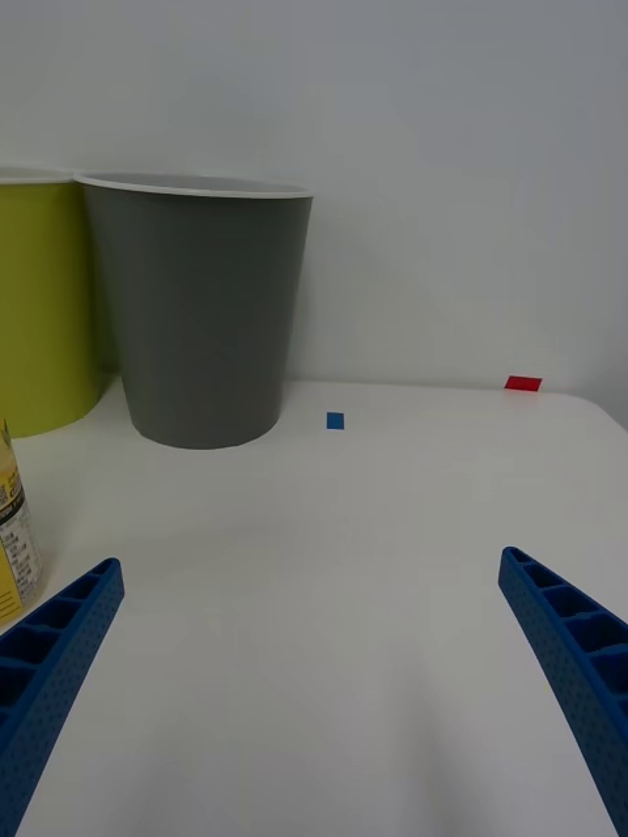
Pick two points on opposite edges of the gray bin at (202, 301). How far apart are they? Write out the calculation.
Physical size ≈ 28.1 cm
Opposite edges: (180, 446), (195, 177)
Size in the image = sqrt((195 - 180)^2 + (446 - 177)^2) = 269 px
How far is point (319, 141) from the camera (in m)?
0.519
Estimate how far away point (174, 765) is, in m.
0.241
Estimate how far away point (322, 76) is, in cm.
49.1
